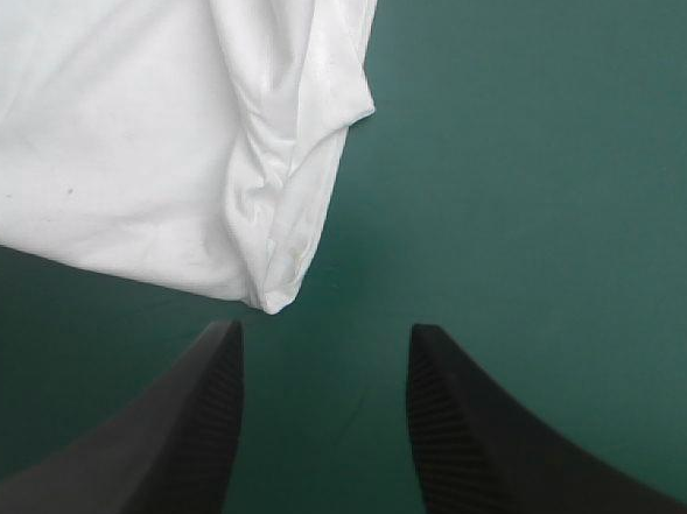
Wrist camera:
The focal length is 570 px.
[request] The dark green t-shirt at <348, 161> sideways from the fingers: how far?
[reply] no dark green t-shirt in view
[request] Align with the T-shirt at <278, 291>: left or right?
[reply] left
